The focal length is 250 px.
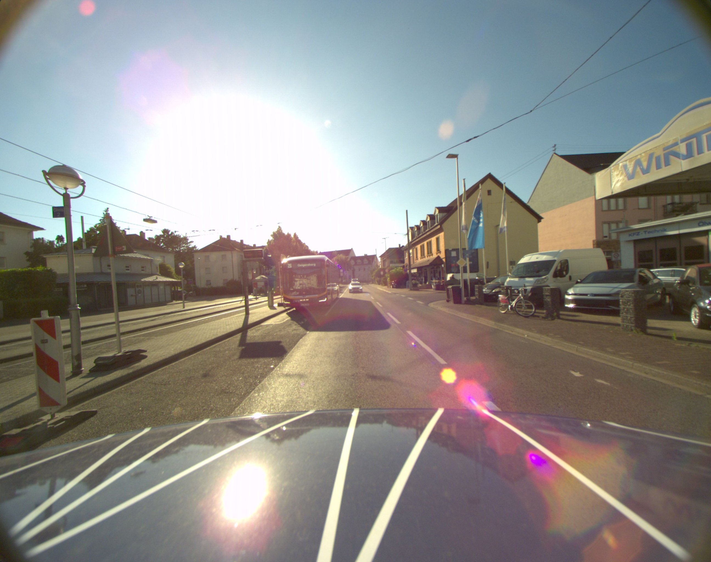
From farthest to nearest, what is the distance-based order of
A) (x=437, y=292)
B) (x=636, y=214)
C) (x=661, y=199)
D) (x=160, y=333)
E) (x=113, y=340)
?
1. (x=636, y=214)
2. (x=437, y=292)
3. (x=160, y=333)
4. (x=661, y=199)
5. (x=113, y=340)

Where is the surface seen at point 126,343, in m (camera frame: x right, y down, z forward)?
(-7.63, 1.98, 8.27)

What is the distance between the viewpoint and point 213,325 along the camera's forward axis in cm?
1074

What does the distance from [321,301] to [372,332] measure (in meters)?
6.35

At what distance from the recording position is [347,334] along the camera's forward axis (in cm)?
789

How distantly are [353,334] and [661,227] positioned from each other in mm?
19628

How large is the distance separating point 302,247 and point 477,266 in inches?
1952

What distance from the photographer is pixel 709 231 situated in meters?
12.7

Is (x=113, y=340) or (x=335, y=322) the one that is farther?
(x=335, y=322)

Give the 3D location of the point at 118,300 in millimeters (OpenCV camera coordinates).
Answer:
(-23885, 1619, 24990)

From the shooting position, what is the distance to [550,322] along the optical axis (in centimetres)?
805

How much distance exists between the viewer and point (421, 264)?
34827 millimetres

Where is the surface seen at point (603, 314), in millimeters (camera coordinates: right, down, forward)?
(8734, 1082, 8853)

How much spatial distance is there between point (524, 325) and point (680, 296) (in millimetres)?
3647

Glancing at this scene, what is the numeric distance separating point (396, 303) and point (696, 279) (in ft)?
41.1

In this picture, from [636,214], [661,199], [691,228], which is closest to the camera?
[661,199]

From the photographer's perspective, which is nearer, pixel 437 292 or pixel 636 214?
pixel 437 292

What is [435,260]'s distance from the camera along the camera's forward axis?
98.0ft

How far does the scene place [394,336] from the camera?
7.52m

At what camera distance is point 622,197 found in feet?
22.9

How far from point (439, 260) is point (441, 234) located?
309 cm

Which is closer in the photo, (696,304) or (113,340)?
(113,340)

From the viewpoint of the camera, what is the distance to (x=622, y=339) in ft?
19.0
